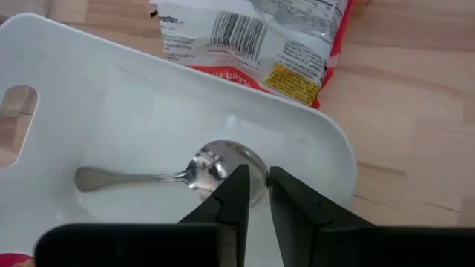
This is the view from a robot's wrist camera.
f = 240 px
Input: Given the gripper's current pointing direction, how far ahead of the fingertips is the spoon? Answer in cm.
Output: 4.9
Input: Given the gripper's current pointing direction, how far ahead of the fingertips is the white tray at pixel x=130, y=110? Answer in cm.
Output: 9.5
Input: teleop check: sideways distance from claw to the spoon? Answer in cm. Count right as positive.
Output: -2.0
